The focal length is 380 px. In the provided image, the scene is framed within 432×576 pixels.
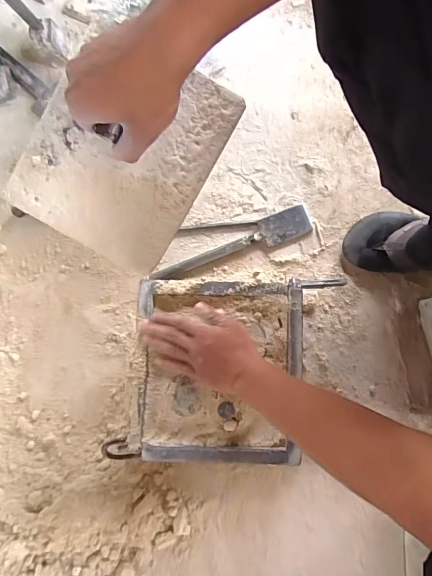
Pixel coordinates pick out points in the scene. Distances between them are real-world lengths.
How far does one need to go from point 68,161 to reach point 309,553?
645 millimetres

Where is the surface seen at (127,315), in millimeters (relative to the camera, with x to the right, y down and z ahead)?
(-147, 41, 723)

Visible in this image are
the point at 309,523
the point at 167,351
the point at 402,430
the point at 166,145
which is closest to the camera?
the point at 402,430

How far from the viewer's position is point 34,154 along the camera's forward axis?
15.68 inches

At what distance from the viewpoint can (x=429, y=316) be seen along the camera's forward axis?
1.850 ft

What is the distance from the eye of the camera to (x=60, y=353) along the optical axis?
74.6cm

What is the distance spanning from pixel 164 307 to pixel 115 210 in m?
0.217

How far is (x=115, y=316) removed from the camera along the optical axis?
72.8 cm

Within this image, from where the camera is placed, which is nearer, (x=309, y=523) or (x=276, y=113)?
(x=309, y=523)

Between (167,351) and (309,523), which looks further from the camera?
(309,523)

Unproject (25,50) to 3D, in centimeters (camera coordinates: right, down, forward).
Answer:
(-37.7, -49.0, 80.5)

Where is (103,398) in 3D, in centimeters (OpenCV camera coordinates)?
(-18.1, 18.1, 72.1)

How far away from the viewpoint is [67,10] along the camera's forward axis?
783 mm

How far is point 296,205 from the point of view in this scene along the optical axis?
0.678 metres

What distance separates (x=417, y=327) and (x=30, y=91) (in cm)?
86.2

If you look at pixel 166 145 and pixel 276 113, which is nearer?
pixel 166 145

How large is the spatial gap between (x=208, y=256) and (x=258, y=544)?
46.6 cm

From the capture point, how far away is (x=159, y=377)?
0.580 metres

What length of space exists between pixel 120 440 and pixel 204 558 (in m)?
0.234

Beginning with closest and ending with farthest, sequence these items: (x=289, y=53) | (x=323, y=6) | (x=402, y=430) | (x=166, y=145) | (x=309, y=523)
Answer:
1. (x=323, y=6)
2. (x=402, y=430)
3. (x=166, y=145)
4. (x=309, y=523)
5. (x=289, y=53)

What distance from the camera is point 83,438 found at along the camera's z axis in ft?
2.344

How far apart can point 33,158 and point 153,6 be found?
207 millimetres

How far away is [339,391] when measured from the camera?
0.645 meters
